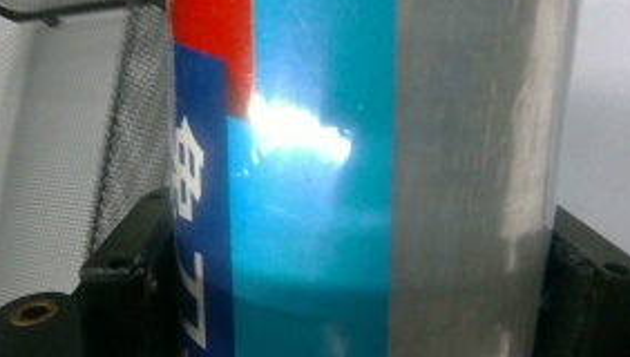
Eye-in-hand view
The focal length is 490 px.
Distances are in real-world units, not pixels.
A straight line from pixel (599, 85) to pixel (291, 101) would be 18.7 cm long.
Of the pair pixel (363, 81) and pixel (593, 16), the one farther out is pixel (593, 16).
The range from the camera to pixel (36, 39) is 33.9 cm.
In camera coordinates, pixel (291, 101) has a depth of 5.0 cm.
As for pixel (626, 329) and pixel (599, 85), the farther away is pixel (599, 85).
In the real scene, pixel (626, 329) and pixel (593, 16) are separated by 17.0 cm, point to point.
